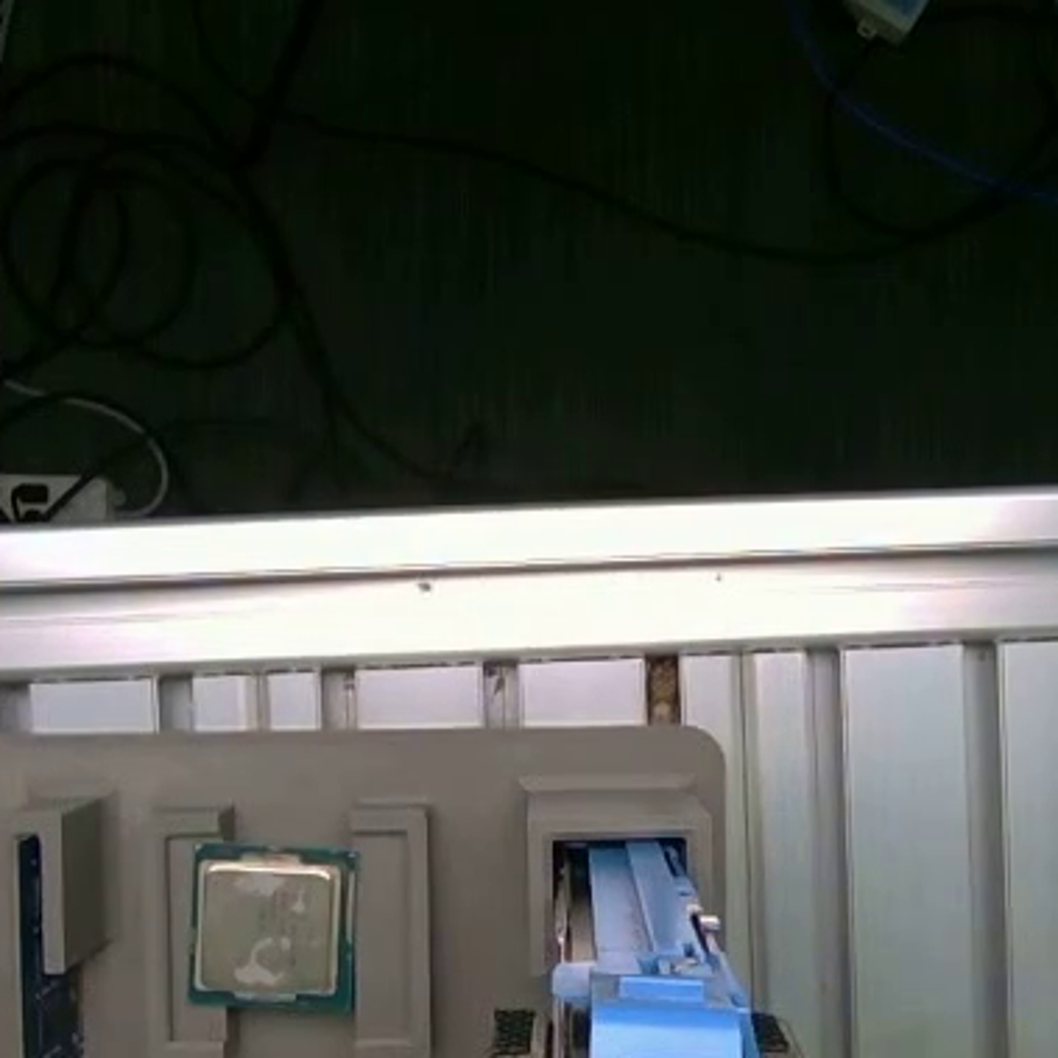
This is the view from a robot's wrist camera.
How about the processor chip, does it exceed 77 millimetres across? No.
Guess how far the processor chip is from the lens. It's roughly 252 millimetres from the lens.
